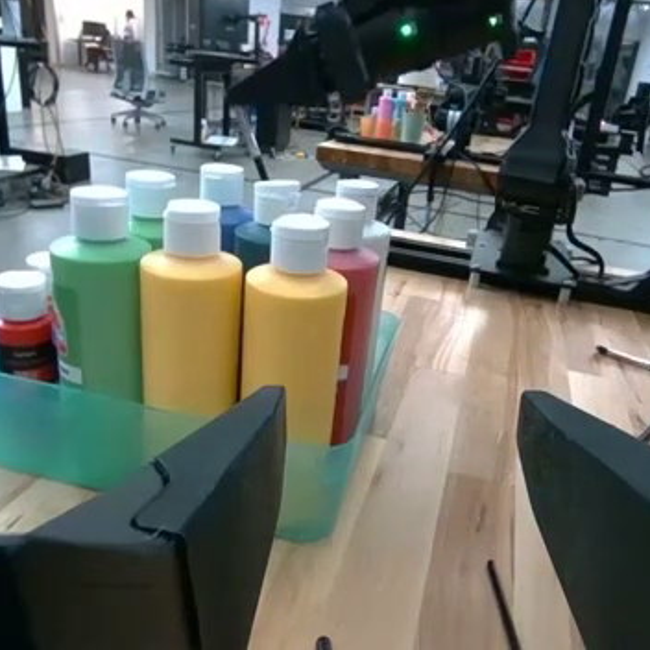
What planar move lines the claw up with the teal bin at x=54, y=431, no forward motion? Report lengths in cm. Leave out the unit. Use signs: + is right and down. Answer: [-18, 12]
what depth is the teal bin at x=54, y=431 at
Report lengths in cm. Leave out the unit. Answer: 33
